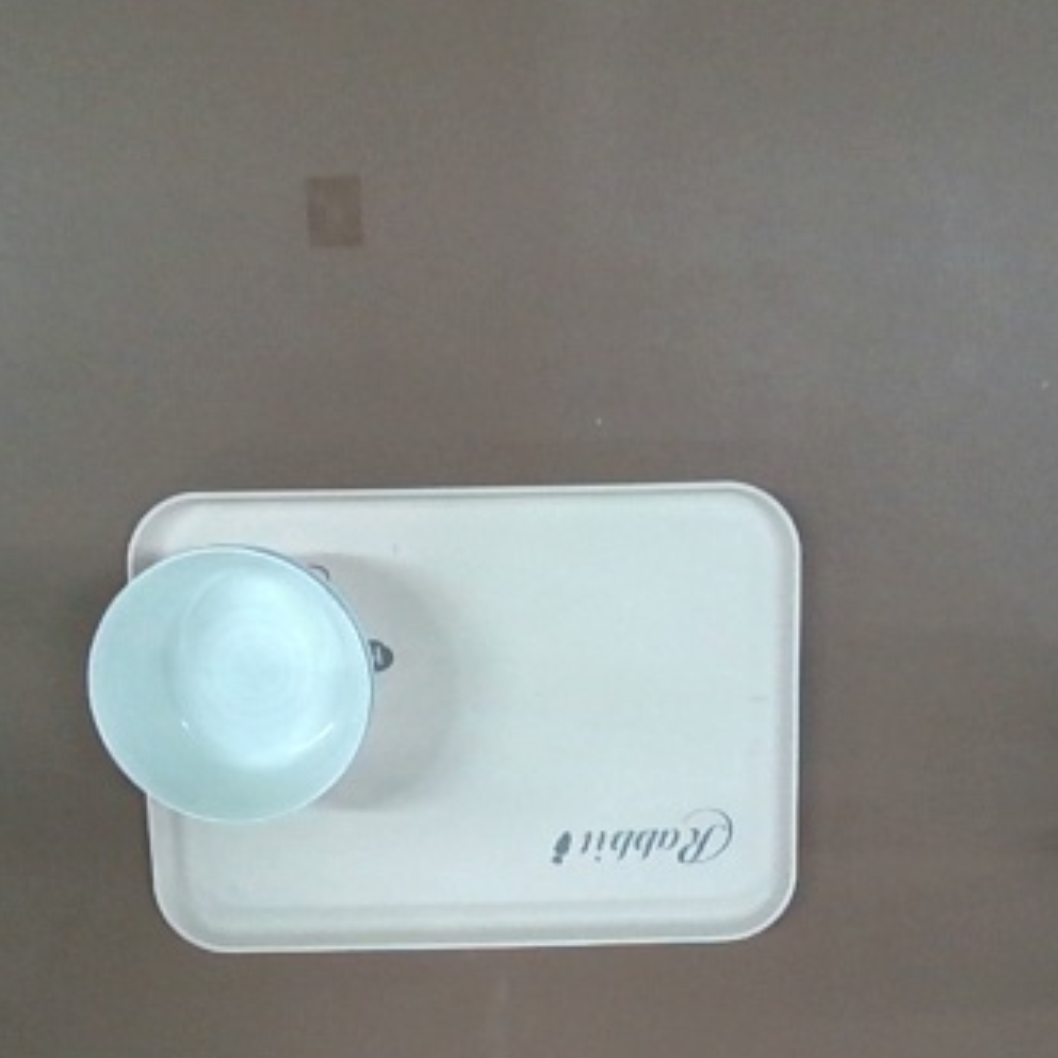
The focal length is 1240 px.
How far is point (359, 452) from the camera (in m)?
0.56
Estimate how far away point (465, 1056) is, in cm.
61.7
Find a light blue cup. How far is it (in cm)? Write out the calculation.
Pixel: (231, 676)
Edges: (91, 685), (372, 685)
Span in the image = 372 - 91 = 281 px
True span ≈ 12.0 cm
Depth = focal length × true span / span in the image = 1240 × 12.0 / 281 = 53.0 cm
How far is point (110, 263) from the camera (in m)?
0.55
